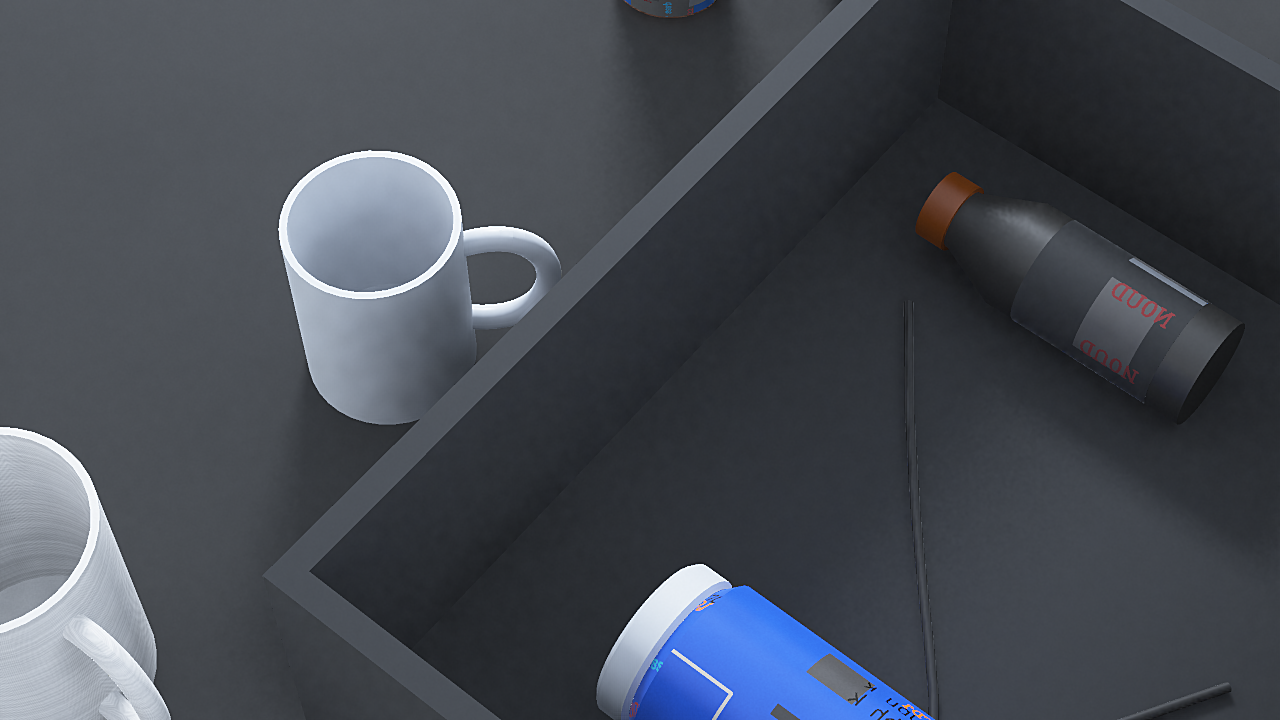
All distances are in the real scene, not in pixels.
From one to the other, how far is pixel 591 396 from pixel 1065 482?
19.2cm

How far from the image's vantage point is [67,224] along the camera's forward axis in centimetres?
102.3

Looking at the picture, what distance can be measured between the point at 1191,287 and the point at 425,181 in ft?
1.055

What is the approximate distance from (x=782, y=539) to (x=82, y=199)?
0.340 meters

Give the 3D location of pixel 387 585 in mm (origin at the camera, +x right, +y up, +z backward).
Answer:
(-90, -81, -857)

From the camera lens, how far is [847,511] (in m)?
0.940

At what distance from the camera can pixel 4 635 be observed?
0.799 m

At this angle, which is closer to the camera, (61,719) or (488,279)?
(61,719)

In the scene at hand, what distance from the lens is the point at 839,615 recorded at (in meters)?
0.916

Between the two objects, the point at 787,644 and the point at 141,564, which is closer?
the point at 787,644

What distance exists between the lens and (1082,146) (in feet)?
3.300

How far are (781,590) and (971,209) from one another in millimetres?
177

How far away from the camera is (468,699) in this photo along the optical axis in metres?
0.771

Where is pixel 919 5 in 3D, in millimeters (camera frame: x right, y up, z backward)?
(113, 143, -968)

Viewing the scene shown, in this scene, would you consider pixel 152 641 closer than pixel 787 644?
No

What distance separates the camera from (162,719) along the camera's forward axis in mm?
831

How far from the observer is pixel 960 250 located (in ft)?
3.193
